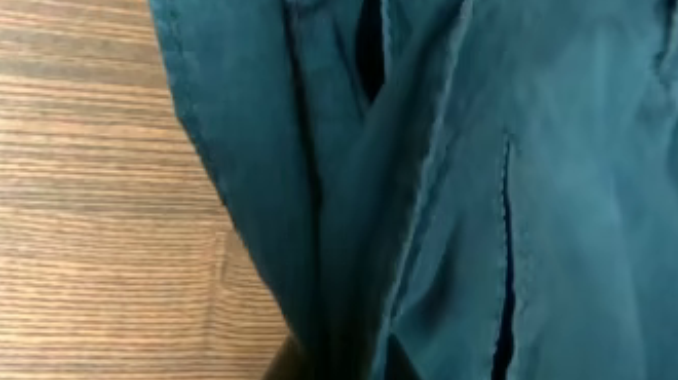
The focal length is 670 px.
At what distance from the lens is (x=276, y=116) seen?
0.696 ft

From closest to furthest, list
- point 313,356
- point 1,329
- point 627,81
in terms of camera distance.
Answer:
1. point 313,356
2. point 1,329
3. point 627,81

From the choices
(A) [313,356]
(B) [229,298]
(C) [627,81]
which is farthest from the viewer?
(C) [627,81]

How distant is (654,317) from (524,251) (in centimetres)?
7.6

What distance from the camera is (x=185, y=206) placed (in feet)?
0.75

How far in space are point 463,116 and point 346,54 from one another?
0.168 feet

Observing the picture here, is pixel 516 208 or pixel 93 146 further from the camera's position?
pixel 516 208

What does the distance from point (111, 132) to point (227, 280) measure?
2.50 inches

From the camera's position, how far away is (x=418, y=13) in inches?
9.36

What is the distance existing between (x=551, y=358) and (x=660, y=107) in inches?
4.74

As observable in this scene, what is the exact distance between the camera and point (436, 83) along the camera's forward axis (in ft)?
0.77

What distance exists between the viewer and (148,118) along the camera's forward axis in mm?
223

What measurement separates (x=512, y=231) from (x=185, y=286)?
0.12 m

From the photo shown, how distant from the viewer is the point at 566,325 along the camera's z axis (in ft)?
0.87

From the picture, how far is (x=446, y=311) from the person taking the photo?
24.4 cm

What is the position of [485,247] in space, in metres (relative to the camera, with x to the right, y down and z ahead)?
(0.055, 0.021, 0.250)

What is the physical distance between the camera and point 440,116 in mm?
235

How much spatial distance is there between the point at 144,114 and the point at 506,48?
0.14m

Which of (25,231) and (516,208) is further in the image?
(516,208)

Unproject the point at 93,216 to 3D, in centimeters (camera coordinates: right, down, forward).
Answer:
(-8.0, 0.8, 21.9)

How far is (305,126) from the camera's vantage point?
21.5 cm

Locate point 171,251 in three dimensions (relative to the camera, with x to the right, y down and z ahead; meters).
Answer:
(-0.056, 0.020, 0.228)
